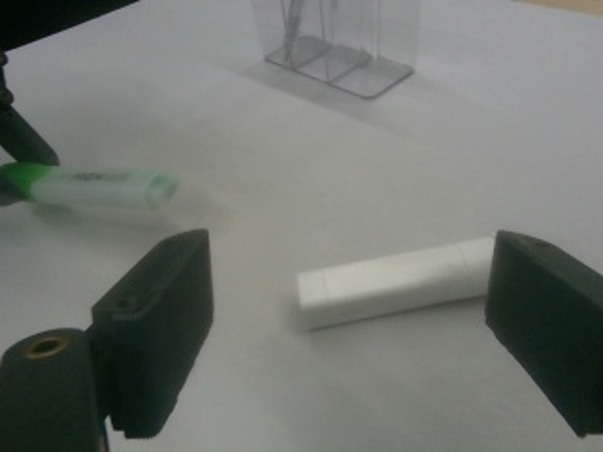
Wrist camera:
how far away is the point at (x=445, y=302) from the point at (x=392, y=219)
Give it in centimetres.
Measured point to point, the point at (x=392, y=219) and the point at (x=445, y=302) are 5.6 cm apart.
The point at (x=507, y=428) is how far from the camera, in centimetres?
The photo places the point at (x=507, y=428) at a depth of 14.5 cm.
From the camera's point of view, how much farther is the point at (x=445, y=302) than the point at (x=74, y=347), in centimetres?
The depth gap between the point at (x=74, y=347) and the farther point at (x=445, y=302) is 11.9 cm.
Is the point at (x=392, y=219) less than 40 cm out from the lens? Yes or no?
yes
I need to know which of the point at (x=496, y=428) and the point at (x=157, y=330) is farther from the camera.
Of the pair the point at (x=496, y=428) and the point at (x=157, y=330), the one farther out is the point at (x=496, y=428).
